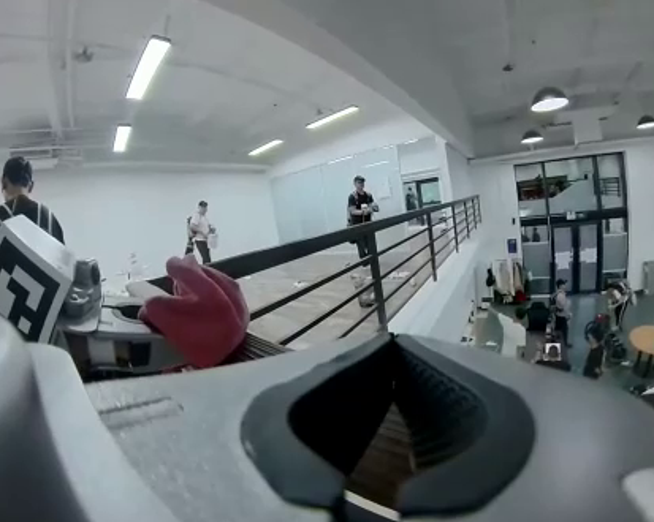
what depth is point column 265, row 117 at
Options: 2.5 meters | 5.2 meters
5.2 meters

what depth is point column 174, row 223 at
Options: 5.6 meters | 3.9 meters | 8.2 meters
5.6 meters

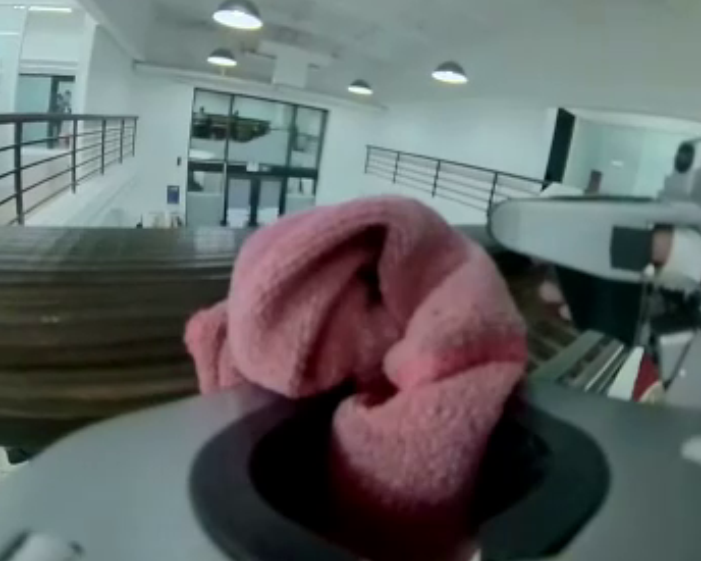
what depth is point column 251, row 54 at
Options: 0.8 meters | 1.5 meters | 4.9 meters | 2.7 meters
4.9 meters

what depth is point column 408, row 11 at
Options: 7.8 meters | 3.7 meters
3.7 meters

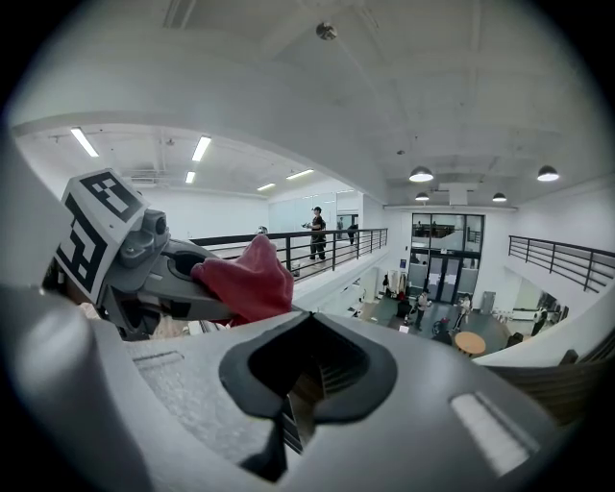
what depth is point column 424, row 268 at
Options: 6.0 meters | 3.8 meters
6.0 meters

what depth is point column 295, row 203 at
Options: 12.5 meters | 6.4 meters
6.4 meters

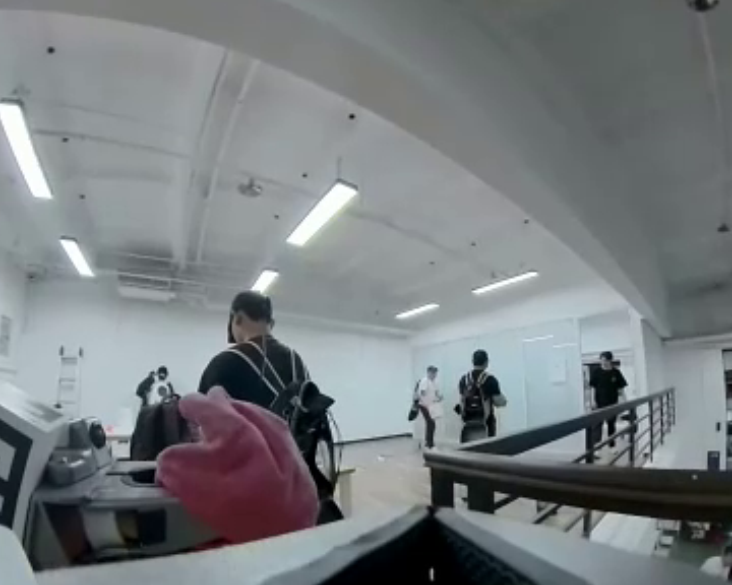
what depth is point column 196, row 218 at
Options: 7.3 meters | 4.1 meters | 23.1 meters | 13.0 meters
4.1 meters

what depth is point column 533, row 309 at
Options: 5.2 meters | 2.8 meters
5.2 meters

